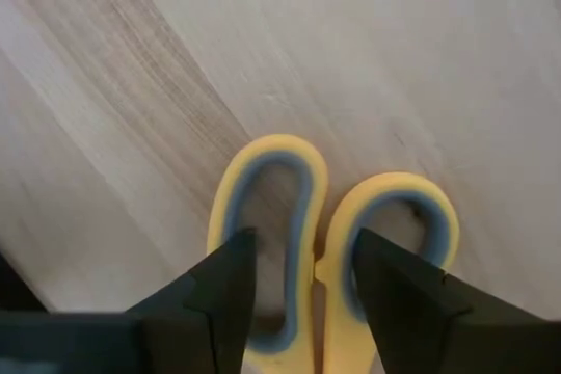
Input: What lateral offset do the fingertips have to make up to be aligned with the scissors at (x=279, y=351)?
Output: left: 0.9 cm
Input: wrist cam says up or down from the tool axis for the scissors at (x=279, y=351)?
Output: down
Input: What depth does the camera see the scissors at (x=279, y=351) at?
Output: approx. 10.3 cm
